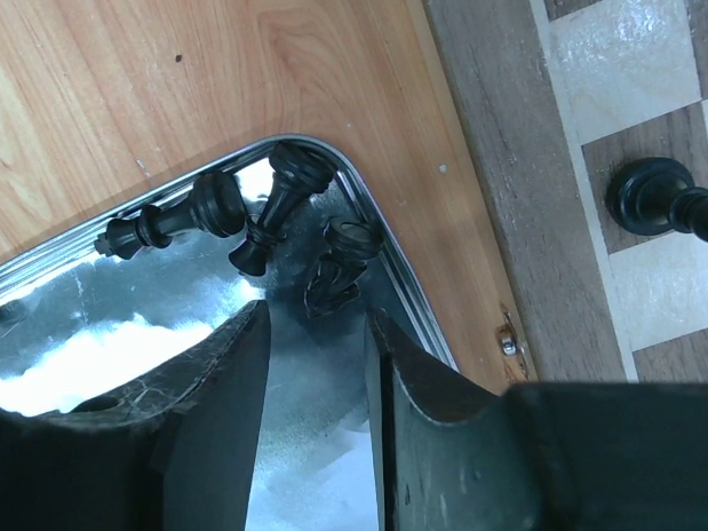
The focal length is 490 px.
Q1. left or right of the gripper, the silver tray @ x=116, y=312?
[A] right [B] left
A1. B

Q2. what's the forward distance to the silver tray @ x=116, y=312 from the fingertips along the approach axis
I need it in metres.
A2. 0.006 m.

